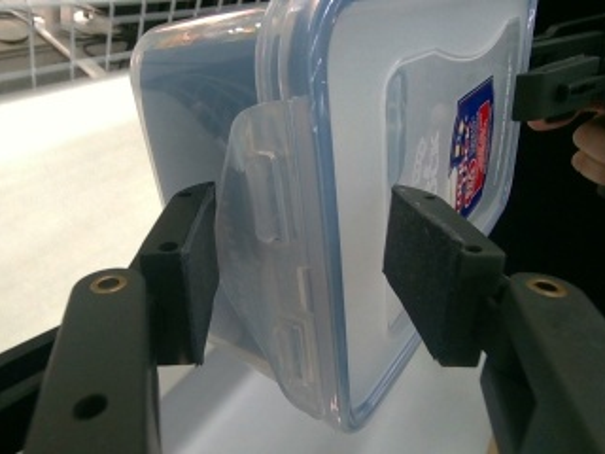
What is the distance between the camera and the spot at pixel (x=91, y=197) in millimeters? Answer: 441 mm
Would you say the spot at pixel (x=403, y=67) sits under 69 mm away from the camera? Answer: no
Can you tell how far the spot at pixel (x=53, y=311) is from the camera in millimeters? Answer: 336 mm
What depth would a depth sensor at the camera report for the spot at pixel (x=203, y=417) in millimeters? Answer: 343 mm
